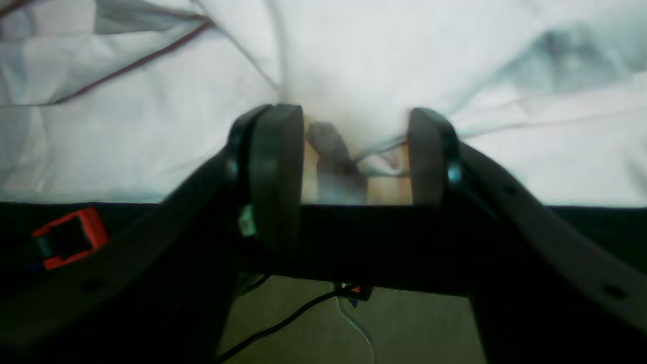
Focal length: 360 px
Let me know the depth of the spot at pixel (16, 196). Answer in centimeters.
Roughly 23.3 centimeters from the viewpoint.
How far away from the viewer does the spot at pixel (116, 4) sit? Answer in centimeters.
I'd estimate 15.1 centimeters.
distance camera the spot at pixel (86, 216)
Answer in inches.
It's about 8.6 inches away.
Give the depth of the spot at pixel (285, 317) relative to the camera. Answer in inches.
The depth is 44.7 inches.
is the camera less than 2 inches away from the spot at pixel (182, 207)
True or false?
false
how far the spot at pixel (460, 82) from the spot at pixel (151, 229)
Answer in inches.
Roughly 4.2 inches.
